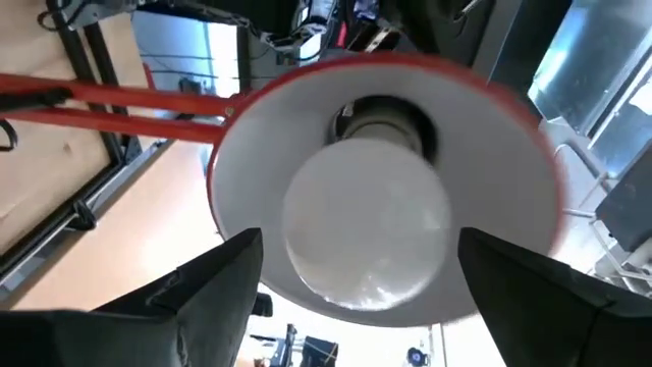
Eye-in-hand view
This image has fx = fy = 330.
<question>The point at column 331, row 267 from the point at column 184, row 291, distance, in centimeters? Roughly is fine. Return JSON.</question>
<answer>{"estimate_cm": 5}</answer>
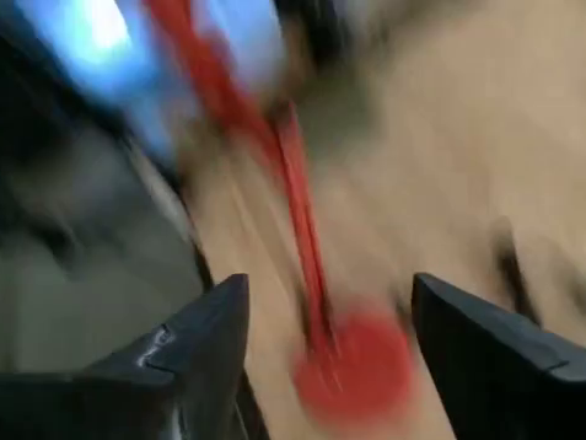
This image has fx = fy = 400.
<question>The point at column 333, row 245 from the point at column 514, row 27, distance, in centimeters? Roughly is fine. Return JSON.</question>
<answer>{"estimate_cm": 45}</answer>
